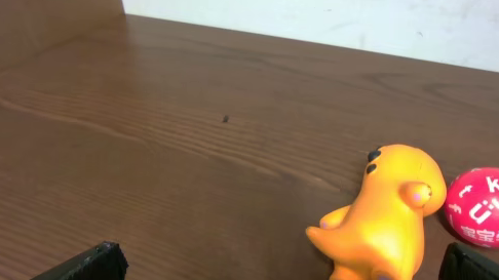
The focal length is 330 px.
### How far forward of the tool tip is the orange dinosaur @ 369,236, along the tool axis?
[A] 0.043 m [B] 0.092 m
[B] 0.092 m

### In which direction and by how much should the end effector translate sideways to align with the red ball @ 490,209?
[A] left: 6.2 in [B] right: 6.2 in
[B] right: 6.2 in

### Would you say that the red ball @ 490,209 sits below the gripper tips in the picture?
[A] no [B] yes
[A] no

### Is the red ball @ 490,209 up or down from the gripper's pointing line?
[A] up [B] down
[B] down

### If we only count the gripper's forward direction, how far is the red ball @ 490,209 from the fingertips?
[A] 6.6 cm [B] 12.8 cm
[B] 12.8 cm

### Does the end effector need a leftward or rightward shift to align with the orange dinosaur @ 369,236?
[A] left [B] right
[B] right

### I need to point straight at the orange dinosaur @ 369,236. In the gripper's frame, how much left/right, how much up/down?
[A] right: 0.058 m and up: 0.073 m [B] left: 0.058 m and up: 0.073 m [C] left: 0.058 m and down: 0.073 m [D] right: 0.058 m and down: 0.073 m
[D] right: 0.058 m and down: 0.073 m

